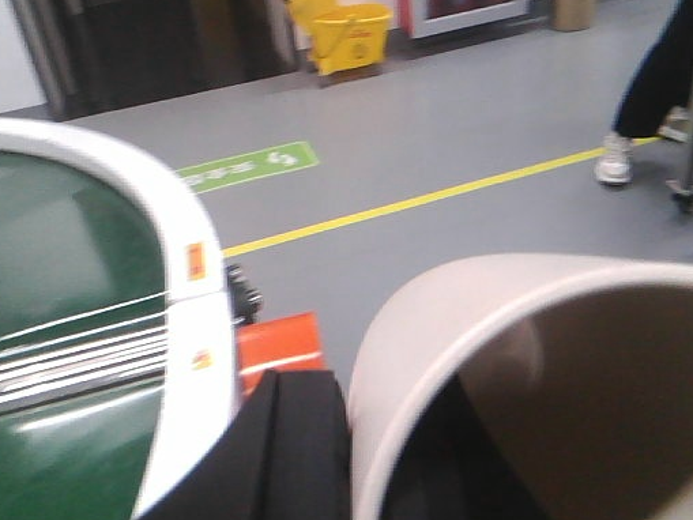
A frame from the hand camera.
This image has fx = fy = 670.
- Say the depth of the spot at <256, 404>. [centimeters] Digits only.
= 10.0
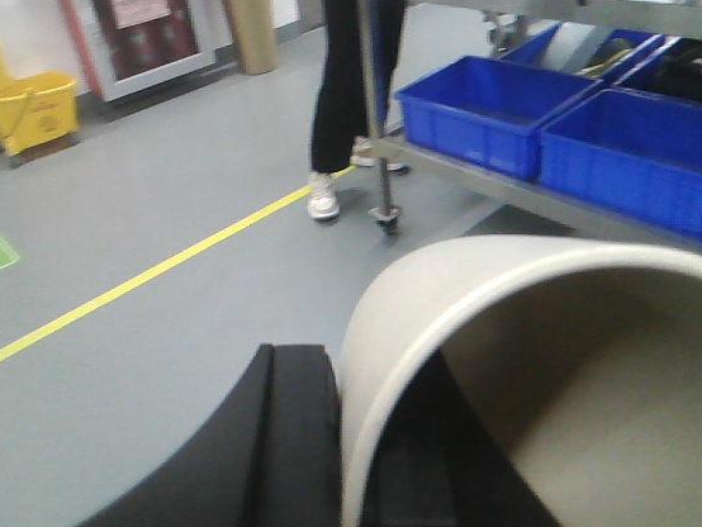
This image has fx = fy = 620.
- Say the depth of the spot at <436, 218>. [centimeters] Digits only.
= 224.0
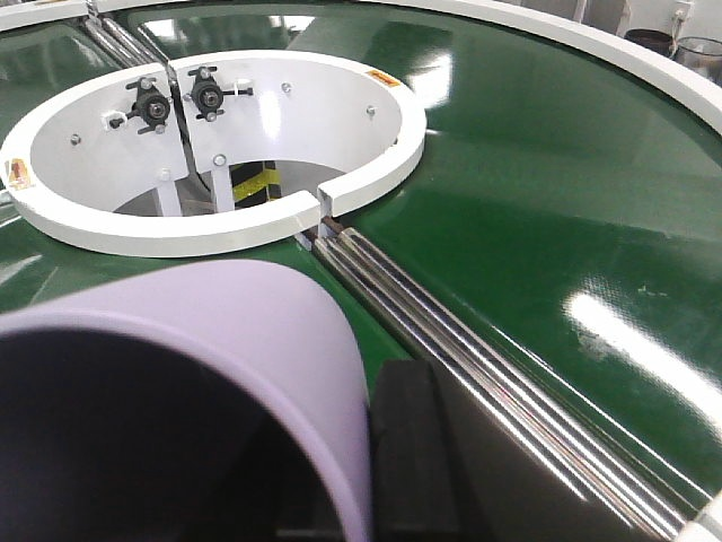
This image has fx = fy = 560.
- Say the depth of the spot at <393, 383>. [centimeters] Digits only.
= 10.5
